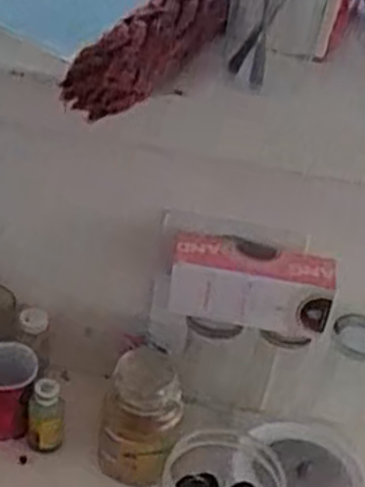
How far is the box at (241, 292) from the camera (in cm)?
77.2
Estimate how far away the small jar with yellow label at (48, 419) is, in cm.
82.1
